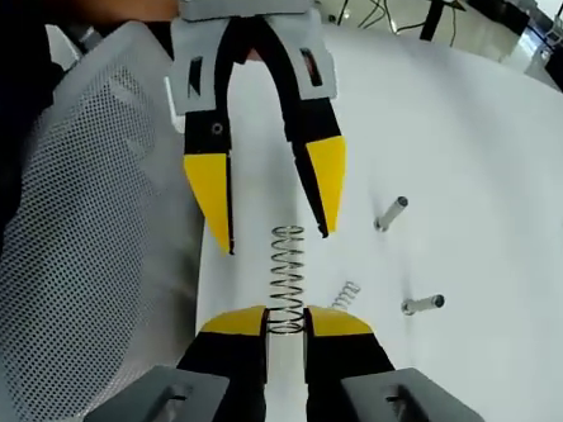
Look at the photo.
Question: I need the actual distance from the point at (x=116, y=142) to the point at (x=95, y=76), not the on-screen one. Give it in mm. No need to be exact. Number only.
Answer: 63

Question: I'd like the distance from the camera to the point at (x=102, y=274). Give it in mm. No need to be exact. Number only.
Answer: 179

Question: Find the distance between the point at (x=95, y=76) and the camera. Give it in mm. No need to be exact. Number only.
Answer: 164

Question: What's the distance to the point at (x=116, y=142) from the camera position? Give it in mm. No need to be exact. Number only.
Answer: 197

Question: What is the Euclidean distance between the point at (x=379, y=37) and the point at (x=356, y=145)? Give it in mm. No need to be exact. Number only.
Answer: 319

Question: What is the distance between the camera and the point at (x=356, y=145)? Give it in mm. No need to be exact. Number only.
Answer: 318

